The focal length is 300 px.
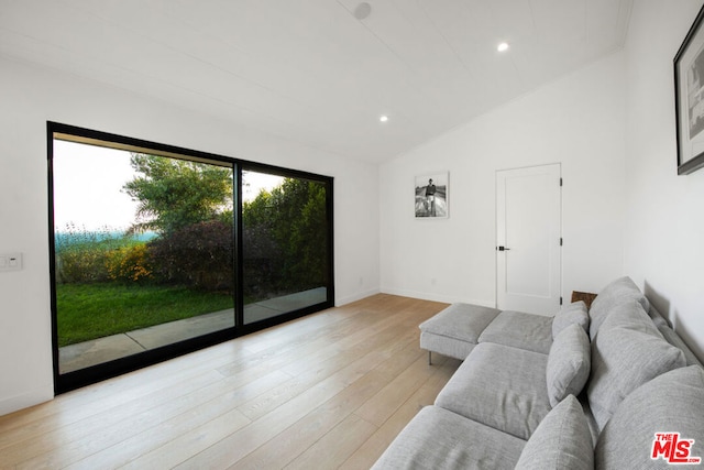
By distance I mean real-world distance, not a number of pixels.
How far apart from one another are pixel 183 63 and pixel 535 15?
299 cm

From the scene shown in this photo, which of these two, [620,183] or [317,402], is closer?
[317,402]

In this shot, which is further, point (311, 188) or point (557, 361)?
point (311, 188)

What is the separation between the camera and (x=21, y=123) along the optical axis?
214 centimetres

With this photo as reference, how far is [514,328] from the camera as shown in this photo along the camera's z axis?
251 cm

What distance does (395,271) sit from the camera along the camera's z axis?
5547 millimetres

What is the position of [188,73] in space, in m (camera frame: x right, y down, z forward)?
(-1.36, -1.35, 2.49)

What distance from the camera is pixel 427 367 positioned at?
275cm

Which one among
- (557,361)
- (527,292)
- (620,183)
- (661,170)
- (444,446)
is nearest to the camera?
(444,446)

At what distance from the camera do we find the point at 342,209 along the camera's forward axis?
495 centimetres

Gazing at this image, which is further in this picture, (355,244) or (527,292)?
(355,244)

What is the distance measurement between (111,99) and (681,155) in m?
3.95

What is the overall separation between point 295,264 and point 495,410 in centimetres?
332

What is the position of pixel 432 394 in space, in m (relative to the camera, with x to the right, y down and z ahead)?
(0.62, 1.23, 2.31)

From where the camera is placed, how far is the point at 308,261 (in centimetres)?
459

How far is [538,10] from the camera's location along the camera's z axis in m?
2.54

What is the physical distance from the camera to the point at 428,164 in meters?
5.05

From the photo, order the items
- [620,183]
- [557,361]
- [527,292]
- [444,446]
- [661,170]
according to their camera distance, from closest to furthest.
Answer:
[444,446]
[557,361]
[661,170]
[620,183]
[527,292]

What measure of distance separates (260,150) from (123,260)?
1862mm

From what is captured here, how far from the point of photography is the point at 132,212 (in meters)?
2.83

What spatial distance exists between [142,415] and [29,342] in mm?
1029

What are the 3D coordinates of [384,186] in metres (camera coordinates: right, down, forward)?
(0.61, -0.91, 5.63)

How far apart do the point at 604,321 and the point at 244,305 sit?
3333 mm
